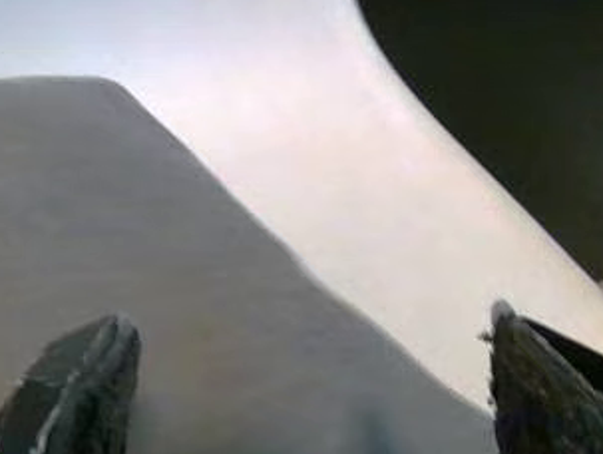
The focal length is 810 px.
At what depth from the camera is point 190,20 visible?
1.343 ft

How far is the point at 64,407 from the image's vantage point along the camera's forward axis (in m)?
0.085

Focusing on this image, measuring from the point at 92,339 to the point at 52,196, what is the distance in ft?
0.486

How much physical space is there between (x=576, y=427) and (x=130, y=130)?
0.765 ft

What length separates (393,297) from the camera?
34.9 cm

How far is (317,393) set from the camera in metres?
0.214

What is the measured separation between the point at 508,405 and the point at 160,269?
0.140 meters

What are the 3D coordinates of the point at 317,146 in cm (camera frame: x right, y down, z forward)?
(0.7, -4.0, 40.7)

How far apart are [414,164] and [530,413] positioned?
31.7 cm

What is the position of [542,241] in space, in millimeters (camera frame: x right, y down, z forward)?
(110, 6, 391)

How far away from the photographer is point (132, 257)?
0.230 metres

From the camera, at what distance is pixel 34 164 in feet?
0.829

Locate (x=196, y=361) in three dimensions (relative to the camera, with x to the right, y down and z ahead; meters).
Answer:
(-0.027, 0.034, 0.207)

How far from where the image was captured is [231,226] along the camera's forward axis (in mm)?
262

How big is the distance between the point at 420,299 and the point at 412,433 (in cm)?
14.2

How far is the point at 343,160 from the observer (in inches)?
15.89

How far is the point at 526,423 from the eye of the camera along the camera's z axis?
0.328 feet

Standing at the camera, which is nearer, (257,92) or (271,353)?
(271,353)

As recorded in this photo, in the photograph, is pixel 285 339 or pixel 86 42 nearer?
pixel 285 339

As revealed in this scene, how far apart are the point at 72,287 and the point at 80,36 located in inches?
8.22
